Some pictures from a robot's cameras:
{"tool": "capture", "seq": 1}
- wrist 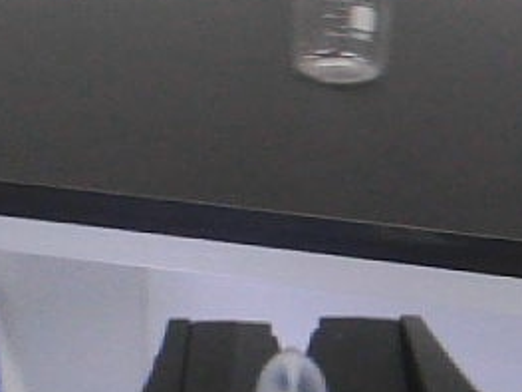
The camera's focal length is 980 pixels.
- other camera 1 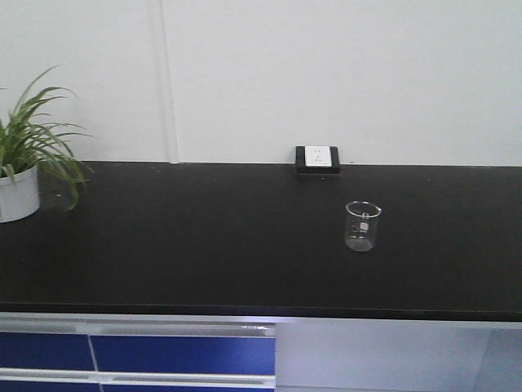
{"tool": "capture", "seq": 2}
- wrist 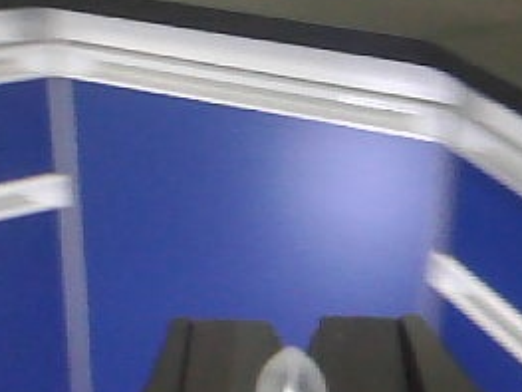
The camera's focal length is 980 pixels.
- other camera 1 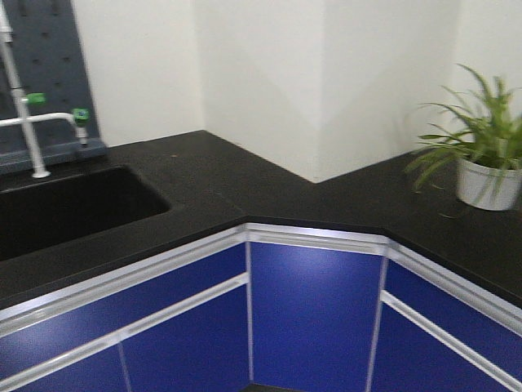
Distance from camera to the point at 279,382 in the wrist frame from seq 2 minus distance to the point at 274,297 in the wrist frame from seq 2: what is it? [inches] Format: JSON {"answer_in": -34.2}
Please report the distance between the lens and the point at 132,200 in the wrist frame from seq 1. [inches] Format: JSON {"answer_in": 22.1}
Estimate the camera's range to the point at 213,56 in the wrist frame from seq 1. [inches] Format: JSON {"answer_in": 29.9}
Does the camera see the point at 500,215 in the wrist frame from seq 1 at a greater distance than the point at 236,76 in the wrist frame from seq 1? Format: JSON {"answer": false}
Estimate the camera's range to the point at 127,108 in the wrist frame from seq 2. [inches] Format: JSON {"answer_in": 36.5}
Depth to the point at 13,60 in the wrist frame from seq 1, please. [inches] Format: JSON {"answer_in": 29.0}
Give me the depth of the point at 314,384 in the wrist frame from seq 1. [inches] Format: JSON {"answer_in": 4.0}
